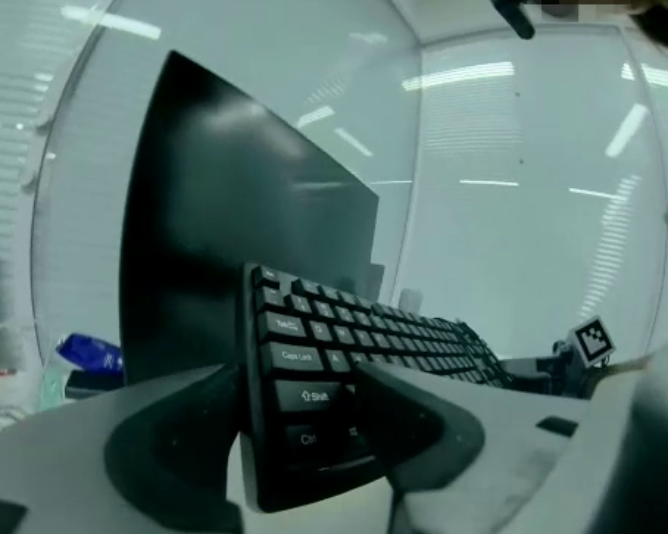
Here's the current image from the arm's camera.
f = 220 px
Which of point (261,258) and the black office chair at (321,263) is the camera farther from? Not in the image
